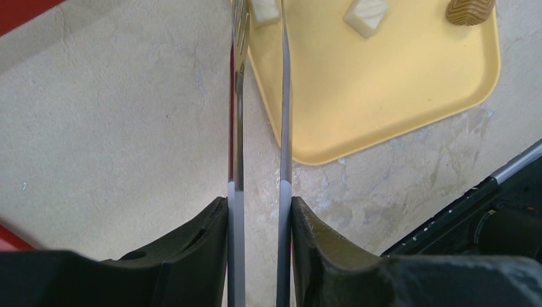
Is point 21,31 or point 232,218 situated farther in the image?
point 21,31

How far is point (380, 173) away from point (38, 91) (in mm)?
286

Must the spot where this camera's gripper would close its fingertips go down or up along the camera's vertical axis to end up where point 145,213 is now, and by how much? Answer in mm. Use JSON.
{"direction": "down", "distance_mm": 22}

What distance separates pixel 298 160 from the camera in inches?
9.04

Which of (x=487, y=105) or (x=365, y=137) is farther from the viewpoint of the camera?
(x=487, y=105)

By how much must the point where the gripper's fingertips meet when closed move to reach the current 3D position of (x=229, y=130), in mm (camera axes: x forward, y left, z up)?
(74, 29, 46)

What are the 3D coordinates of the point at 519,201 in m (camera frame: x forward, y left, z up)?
(0.291, -0.262, -0.048)

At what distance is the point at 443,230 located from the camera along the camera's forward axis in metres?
0.28

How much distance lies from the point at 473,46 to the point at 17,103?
0.38 m

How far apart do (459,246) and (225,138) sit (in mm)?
265

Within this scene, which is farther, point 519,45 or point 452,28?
point 519,45

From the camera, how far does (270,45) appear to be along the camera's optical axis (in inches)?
8.63

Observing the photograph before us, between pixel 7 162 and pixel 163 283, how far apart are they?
0.743 feet

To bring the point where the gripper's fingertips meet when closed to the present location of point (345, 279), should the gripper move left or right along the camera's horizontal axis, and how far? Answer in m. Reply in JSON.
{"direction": "right", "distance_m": 0.019}

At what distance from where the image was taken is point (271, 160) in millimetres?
239

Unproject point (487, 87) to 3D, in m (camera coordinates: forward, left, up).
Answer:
(0.258, -0.201, 0.065)

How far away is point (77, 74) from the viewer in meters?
0.20

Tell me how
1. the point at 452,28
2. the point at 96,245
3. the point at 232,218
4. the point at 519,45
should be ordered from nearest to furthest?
the point at 232,218
the point at 96,245
the point at 452,28
the point at 519,45

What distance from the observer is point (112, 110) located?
0.21m

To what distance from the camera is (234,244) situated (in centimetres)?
12.0

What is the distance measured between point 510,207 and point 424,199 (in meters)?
0.09

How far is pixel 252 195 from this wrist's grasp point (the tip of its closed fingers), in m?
0.10

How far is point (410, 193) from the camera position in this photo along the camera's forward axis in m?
0.27

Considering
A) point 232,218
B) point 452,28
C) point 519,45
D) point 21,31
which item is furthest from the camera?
point 519,45

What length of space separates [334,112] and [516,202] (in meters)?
0.23

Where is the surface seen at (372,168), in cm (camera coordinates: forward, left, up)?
(26.1, -9.3, -1.2)

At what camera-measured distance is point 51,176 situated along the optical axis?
8.13 inches
